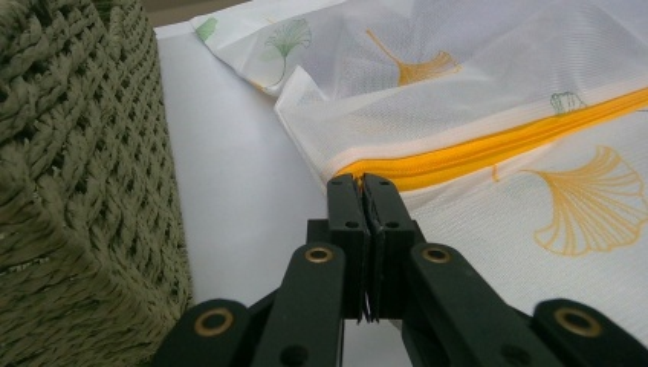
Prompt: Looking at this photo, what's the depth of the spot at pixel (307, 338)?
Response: Around 5.1 centimetres.

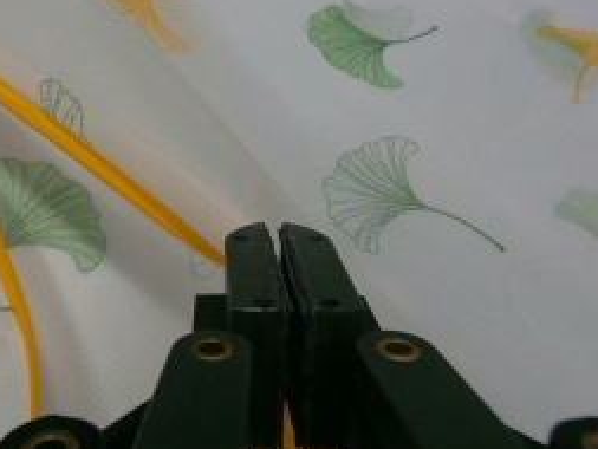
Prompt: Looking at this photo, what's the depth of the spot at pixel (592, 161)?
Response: Around 20.7 centimetres.

